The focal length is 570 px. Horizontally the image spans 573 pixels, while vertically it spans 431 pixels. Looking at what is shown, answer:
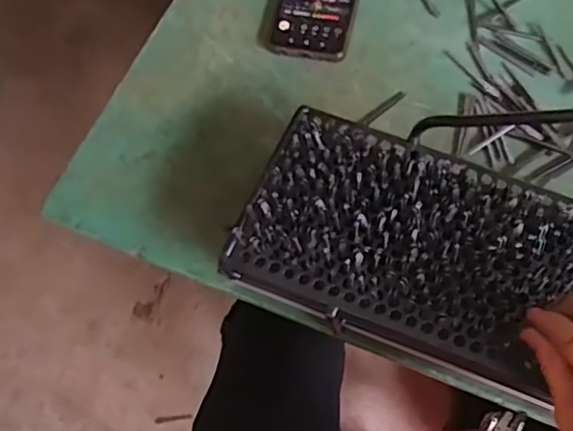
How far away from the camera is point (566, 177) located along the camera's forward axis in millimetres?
470

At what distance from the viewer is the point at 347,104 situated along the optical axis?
21.57 inches

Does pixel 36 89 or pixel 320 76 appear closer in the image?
pixel 320 76

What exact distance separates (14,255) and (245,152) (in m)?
0.851

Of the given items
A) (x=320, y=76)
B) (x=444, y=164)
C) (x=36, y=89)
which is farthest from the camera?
(x=36, y=89)

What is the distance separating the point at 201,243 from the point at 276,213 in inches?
4.57

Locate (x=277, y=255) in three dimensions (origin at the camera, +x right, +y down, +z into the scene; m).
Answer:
(-0.005, 0.030, 0.417)

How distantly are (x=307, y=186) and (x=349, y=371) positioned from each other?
0.676 metres

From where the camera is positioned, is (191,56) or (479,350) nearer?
(479,350)

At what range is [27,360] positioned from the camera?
119.8 cm

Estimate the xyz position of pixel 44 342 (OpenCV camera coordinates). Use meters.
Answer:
(-0.466, 0.256, 1.203)

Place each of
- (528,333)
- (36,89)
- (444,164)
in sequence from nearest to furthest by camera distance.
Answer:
(528,333)
(444,164)
(36,89)

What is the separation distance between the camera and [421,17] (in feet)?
1.882

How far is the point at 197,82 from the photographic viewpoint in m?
0.580

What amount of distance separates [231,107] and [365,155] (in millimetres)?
176

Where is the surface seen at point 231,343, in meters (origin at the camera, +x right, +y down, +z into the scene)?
(-0.053, 0.130, 0.583)

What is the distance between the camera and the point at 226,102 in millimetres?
561

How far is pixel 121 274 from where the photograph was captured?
1191mm

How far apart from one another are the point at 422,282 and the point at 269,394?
0.729 feet

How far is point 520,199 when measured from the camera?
0.392 m

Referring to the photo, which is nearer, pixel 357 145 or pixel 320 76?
pixel 357 145

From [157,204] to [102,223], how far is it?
0.051m

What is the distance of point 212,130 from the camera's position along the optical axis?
1.809 ft
